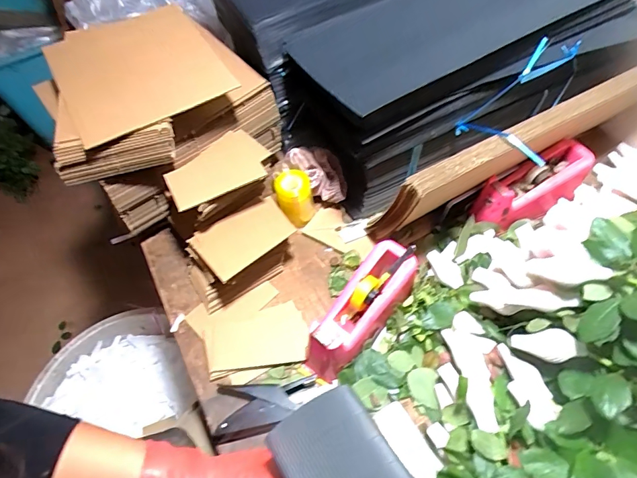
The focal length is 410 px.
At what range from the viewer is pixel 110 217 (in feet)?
6.467

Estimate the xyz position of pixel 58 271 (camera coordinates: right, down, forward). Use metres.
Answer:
(-1.200, 0.150, 1.905)

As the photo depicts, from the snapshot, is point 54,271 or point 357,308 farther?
point 54,271

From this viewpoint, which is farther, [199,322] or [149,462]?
[199,322]

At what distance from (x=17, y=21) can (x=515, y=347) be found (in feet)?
8.589

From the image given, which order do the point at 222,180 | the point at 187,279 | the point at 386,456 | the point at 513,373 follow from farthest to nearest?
1. the point at 187,279
2. the point at 222,180
3. the point at 513,373
4. the point at 386,456

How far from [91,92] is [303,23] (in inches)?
19.66

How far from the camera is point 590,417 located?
472mm

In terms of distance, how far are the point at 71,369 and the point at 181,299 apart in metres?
0.698

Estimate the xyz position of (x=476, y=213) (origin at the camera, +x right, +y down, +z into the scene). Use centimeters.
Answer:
(26.6, -4.3, 69.8)

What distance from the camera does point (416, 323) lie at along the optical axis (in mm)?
608

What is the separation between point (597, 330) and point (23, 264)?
2173mm

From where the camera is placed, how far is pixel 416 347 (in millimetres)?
603

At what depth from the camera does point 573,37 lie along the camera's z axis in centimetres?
65.6

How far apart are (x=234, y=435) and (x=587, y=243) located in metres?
0.520

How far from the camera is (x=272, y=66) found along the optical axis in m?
0.718

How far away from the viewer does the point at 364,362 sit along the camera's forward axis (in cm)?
60.2

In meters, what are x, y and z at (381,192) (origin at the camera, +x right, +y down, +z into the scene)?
(0.111, -0.082, 0.724)

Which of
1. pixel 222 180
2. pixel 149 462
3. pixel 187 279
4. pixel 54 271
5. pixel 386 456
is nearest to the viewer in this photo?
pixel 386 456

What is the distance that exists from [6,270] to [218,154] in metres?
1.720

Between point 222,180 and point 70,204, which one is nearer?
point 222,180

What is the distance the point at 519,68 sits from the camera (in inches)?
24.32

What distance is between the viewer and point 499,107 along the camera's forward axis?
0.683m
